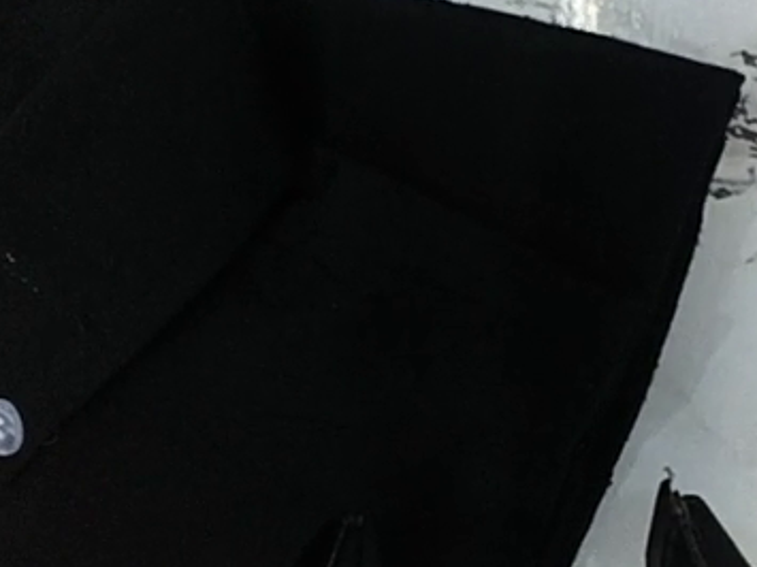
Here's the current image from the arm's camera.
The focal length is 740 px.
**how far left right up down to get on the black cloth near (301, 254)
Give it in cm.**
Left by 3.5 cm, up by 1.7 cm

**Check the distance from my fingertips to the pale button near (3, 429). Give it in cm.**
Approximately 10.6 cm

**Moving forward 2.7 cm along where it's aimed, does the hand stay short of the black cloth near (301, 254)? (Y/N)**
Y

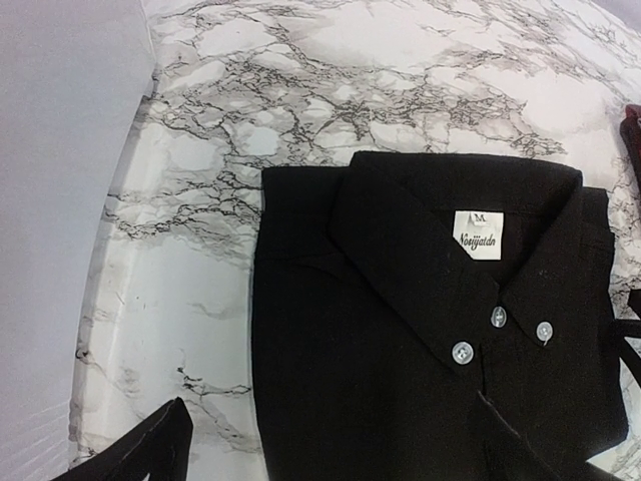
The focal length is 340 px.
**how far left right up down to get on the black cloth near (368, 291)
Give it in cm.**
Right by 1.9 cm, up by 0.1 cm

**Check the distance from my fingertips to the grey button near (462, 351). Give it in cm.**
Approximately 9.2 cm

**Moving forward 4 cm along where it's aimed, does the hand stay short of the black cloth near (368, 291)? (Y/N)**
Y

